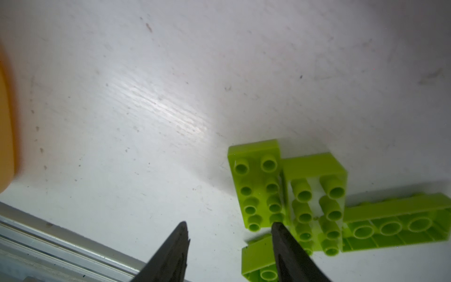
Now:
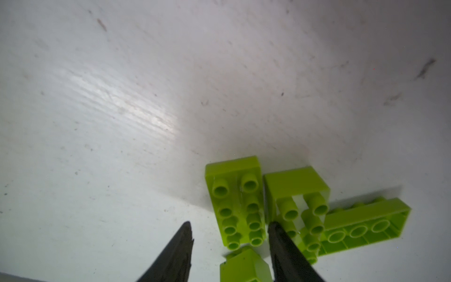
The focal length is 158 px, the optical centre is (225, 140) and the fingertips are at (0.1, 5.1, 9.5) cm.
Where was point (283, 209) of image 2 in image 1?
[296, 190]
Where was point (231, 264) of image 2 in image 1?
[252, 249]
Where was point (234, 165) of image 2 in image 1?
[254, 146]
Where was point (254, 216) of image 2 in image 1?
[273, 197]
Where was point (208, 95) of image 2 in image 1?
[230, 81]
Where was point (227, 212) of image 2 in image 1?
[248, 191]
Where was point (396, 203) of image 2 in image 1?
[439, 198]
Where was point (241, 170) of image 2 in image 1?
[260, 150]
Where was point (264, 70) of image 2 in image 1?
[282, 54]
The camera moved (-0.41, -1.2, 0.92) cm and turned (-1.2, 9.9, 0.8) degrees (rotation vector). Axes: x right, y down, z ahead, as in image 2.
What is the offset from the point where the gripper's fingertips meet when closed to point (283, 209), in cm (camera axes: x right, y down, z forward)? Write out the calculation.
In image 1: (296, 190)
Lens distortion: small
Without the rotation = (296, 190) rotated by (1.2, -9.9, -0.8) degrees = (266, 183)
Disparity in y = 183 - 209 = -26 px
Pixels from centre = 183 - 140 = 43 px
Depth = (focal length × move down - pixels from centre × move ahead) / disparity = (158 × (-1.2) - 43 × 0.92) / (-26) = (-189.6 - 39.56) / (-26) = -229.16 / (-26) = 8.8 cm
Right of the camera ≈ 3.2 cm
Down from the camera ≈ 3.6 cm
From the fingertips = (right, down, depth) - fingertips = (3.2, 3.6, 8.8) - (0.1, 5.1, 9.5) = (3.1, -1.5, -0.7) cm
If I closed now, would that point be between the fingertips? maybe
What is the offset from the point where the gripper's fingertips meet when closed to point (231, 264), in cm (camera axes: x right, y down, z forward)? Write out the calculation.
In image 1: (252, 249)
Lens distortion: small
Without the rotation = (252, 249) rotated by (1.2, -9.9, -0.8) degrees = (226, 242)
Disparity in y = 242 - 264 = -22 px
Pixels from centre = 242 - 140 = 102 px
Depth = (focal length × move down - pixels from centre × move ahead) / disparity = (158 × (-1.2) - 102 × 0.92) / (-22) = (-189.6 - 93.84) / (-22) = -283.44 / (-22) = 12.9 cm
Right of the camera ≈ 0.4 cm
Down from the camera ≈ 9.4 cm
From the fingertips = (right, down, depth) - fingertips = (0.4, 9.4, 12.9) - (0.1, 5.1, 9.5) = (0.3, 4.3, 3.4) cm
If I closed now, would that point be between the fingertips? no
